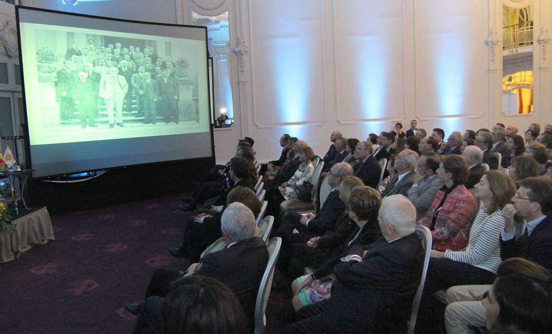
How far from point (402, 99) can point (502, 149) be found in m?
5.35

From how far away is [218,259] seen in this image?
7.98ft

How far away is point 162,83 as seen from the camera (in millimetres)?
8867

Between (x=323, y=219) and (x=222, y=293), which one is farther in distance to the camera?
(x=323, y=219)

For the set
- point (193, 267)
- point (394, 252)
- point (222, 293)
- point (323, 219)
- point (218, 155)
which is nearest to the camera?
point (222, 293)

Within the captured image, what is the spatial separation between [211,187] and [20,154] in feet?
14.2

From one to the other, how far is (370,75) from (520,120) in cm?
411

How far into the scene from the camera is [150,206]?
7.97 meters

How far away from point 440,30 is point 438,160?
859cm

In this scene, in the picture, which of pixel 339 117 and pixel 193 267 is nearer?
pixel 193 267

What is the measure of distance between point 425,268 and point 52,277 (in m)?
3.64

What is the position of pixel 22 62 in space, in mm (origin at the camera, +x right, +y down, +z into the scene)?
(-3696, -1527, 6696)

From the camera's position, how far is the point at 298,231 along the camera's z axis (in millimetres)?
4262

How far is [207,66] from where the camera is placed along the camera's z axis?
968 centimetres

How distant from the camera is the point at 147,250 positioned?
17.4ft

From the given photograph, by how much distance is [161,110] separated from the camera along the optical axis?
8.92 meters

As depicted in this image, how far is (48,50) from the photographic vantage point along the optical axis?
711 cm

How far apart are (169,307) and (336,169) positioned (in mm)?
2788

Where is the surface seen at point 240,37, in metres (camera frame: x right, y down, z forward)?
(-0.81, -2.96, 10.69)

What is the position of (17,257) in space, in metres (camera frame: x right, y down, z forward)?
(-2.86, 1.00, 5.09)

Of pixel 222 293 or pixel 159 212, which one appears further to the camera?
pixel 159 212

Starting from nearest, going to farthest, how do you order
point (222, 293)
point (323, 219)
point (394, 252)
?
point (222, 293)
point (394, 252)
point (323, 219)

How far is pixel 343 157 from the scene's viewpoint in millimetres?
7228
